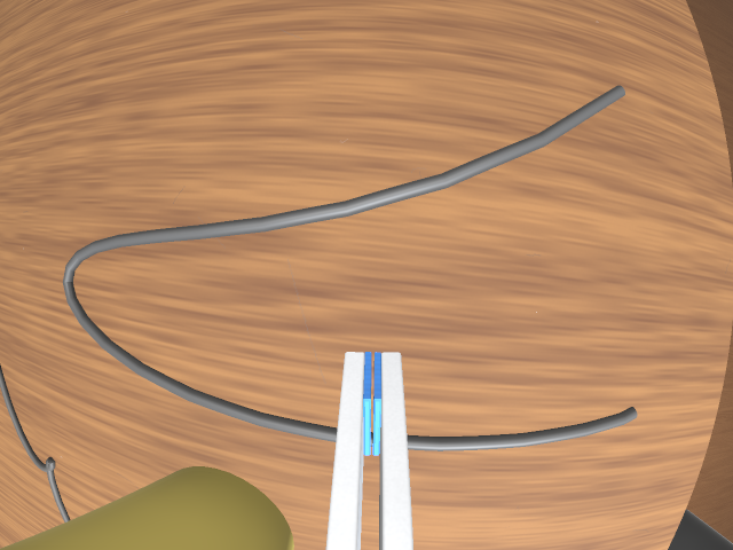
Checking: how far is point (360,211) from my camera right now, in centimetres? No need to be exact. Leave out the unit.
Answer:
11
Tell me the distance between point (479,519) and point (236,117). (Unit: centimetres) No need to be exact. Leave out the unit.
Answer:
17
Point (479,519) — depth, in centimetres? No need to be exact. Leave out the unit.
Answer:
11
